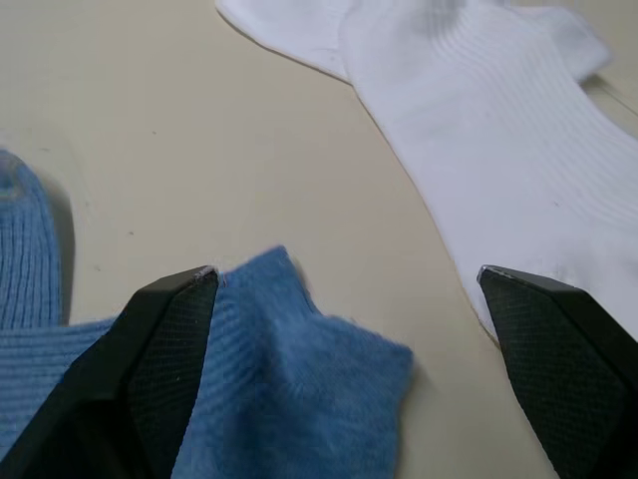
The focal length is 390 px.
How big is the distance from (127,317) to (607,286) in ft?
0.43

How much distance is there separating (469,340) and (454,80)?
11.8 cm

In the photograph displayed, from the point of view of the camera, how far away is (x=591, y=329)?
6.5 centimetres

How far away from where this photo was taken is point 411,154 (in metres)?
0.16

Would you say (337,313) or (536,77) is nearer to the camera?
(337,313)

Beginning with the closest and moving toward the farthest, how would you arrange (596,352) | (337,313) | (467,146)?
(596,352)
(337,313)
(467,146)

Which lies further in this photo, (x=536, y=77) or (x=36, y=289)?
(x=536, y=77)

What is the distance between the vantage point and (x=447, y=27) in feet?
0.61

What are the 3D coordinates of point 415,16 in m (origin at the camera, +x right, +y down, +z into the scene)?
(0.049, -0.112, 0.195)

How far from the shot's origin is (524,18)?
0.592 feet

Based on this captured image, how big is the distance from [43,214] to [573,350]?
0.17 m

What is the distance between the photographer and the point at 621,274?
0.392 ft

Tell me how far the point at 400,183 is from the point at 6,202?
5.83 inches

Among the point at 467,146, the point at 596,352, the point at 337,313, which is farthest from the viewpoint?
the point at 467,146

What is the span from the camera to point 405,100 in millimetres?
172

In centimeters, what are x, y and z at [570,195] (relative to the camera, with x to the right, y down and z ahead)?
(9.0, -1.5, 13.7)

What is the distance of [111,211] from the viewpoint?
0.15 m

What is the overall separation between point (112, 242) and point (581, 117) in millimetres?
187

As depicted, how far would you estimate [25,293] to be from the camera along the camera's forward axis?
0.407ft

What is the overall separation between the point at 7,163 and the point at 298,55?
0.452ft

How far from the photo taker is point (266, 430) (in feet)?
0.34

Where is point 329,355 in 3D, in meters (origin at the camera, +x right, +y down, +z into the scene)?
(0.003, 0.034, 0.111)
